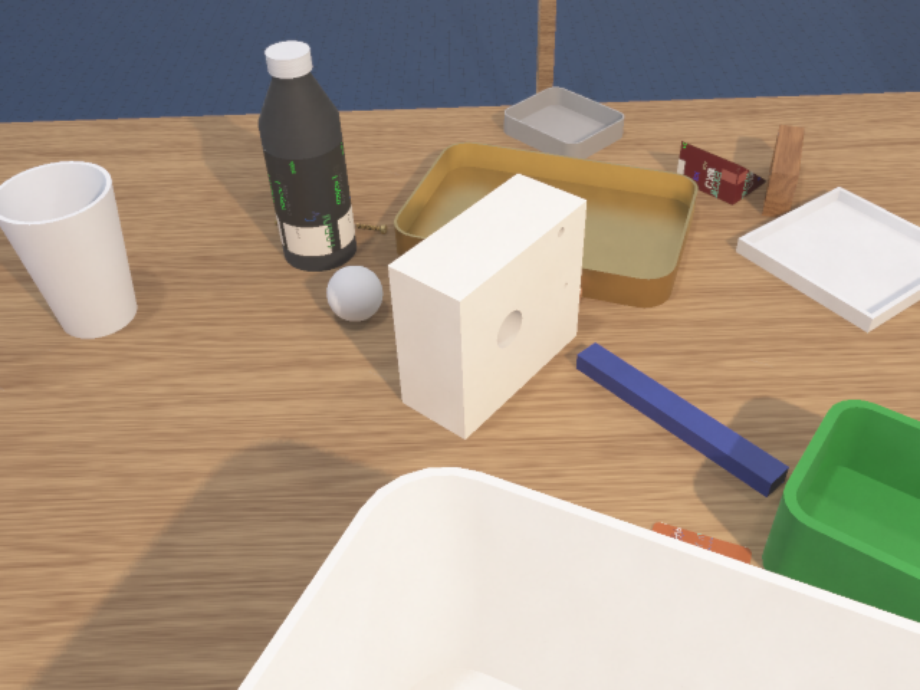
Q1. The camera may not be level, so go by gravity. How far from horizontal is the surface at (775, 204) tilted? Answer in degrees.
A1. Roughly 90°

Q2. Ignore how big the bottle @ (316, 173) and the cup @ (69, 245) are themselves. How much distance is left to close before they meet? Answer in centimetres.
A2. Roughly 10.5 cm

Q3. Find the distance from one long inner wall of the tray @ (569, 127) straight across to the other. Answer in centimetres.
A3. Roughly 7.5 cm

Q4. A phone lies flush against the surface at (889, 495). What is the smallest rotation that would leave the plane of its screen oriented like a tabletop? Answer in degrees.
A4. Roughly 2°

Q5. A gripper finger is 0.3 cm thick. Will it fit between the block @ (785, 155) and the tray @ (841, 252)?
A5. Yep

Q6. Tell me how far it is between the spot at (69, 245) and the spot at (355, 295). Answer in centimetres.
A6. Roughly 18.7 cm

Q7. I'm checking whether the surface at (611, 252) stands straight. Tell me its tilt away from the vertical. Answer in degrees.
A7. Roughly 90°

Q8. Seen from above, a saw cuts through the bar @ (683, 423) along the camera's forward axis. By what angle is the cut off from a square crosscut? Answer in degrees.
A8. Roughly 48°

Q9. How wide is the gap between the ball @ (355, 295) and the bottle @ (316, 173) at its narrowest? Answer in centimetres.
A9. Roughly 4.1 cm

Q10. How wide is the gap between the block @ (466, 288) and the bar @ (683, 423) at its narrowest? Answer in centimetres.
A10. Roughly 1.9 cm

